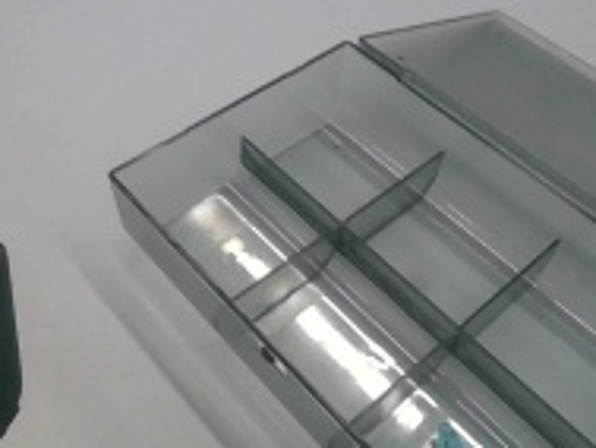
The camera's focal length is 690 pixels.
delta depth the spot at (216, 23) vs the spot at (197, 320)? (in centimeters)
11.0 cm
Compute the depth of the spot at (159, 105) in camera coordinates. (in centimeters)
32.7 cm
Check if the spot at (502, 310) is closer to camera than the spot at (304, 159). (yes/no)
yes
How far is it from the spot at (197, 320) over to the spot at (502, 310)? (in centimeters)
11.7 cm
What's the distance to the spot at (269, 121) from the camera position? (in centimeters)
28.8 cm
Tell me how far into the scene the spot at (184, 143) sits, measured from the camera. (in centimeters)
25.8 cm
